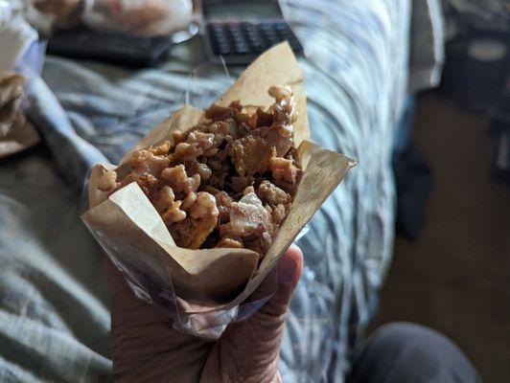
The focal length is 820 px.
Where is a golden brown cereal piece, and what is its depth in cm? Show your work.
Pixel: (197, 222)
Edge pixels: (181, 246), (213, 196)
Apparent size = sqrt((213 - 181)**2 + (246 - 196)**2) = 59 px
Physical size ~ 2.4 cm
Distance from the camera = focal length * physical size / apparent size = 820 * 2.4 / 59 = 33.4 cm
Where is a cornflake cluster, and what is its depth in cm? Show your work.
Pixel: (221, 176)
Edge pixels: (103, 190), (294, 147)
Apparent size = sqrt((294 - 103)**2 + (190 - 147)**2) = 196 px
Physical size ~ 8.3 cm
Distance from the camera = focal length * physical size / apparent size = 820 * 8.3 / 196 = 34.7 cm
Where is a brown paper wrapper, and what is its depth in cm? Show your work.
Pixel: (209, 267)
Edge pixels: (143, 296), (304, 89)
Apparent size = sqrt((304 - 143)**2 + (296 - 89)**2) = 262 px
Physical size ~ 10.8 cm
Distance from the camera = focal length * physical size / apparent size = 820 * 10.8 / 262 = 33.8 cm
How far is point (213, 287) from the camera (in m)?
0.336
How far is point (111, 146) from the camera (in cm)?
49.1
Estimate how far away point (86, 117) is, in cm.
52.1
